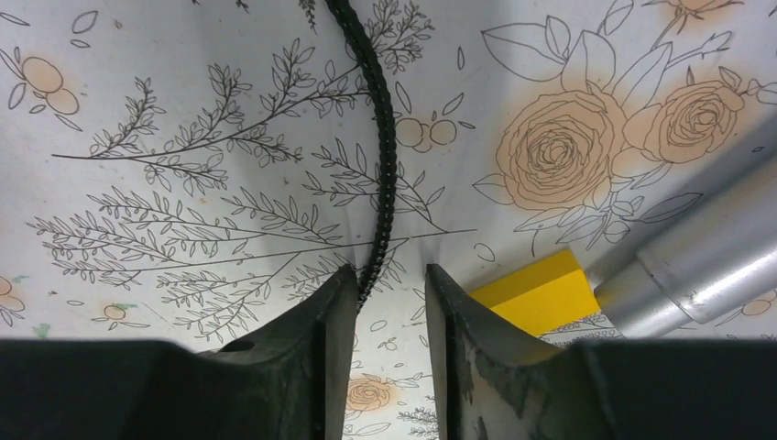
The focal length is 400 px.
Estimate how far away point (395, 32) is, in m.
0.106
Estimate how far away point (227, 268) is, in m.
0.149
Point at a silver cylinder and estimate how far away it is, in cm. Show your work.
Location: (703, 268)
Opposite edges: (680, 220), (735, 306)
Span in the image = sqrt((735 - 680)^2 + (306 - 220)^2) = 102 px
Physical span ≈ 3.1 cm
Depth = focal length * physical span / span in the image = 400 * 3.1 / 102 = 12.2 cm
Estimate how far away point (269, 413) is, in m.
0.057
